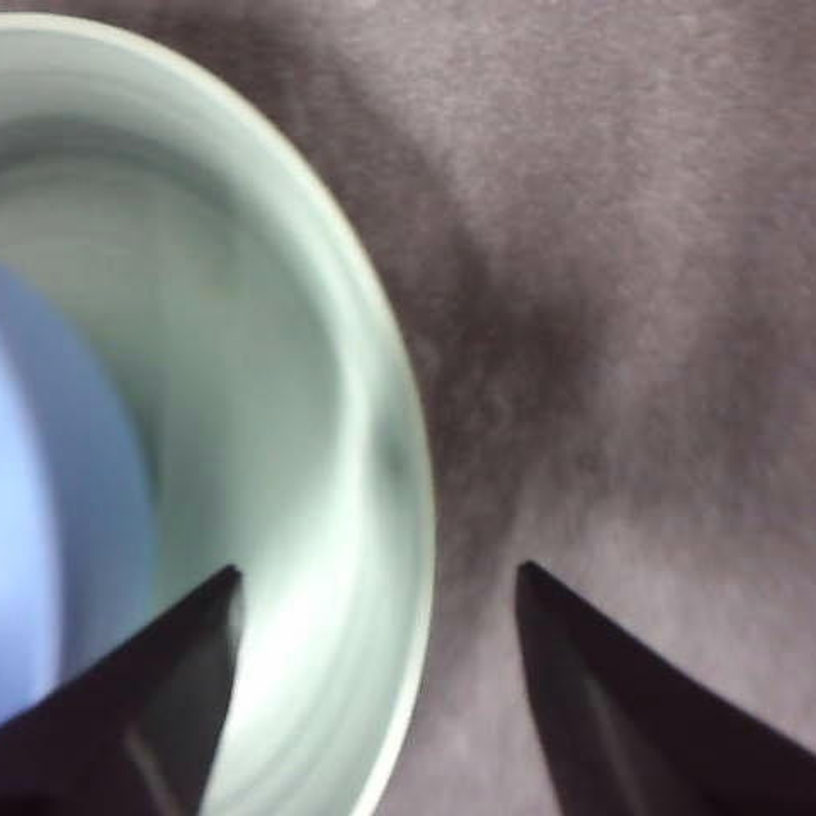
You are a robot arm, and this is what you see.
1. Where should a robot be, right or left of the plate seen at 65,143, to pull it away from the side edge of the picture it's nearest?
Right
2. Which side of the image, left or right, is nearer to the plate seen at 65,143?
Left
